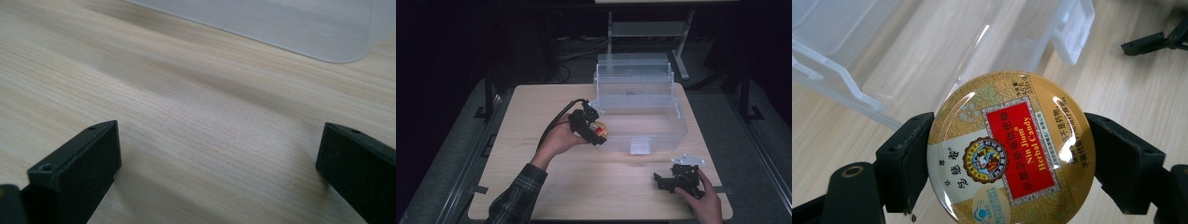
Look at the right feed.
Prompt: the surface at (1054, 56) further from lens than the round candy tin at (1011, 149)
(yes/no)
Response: Yes

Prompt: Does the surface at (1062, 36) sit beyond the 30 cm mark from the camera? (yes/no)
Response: No

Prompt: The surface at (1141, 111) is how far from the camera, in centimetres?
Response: I'd say 24.2 cm.

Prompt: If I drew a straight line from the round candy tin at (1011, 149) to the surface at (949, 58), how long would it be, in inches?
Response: I'd say 8.1 in.

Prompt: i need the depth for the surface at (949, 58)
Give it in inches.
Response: Around 10.1 in.

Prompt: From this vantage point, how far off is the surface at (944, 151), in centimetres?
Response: 7.8 cm.

